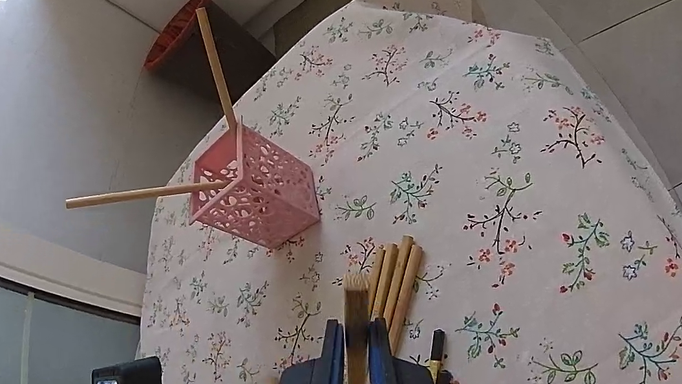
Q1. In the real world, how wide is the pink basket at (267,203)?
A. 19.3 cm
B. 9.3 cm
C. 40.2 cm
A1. B

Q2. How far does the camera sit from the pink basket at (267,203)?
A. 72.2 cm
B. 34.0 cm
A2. B

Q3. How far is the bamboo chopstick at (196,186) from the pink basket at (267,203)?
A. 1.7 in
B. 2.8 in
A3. B

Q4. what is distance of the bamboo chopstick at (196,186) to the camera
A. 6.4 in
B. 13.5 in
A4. B

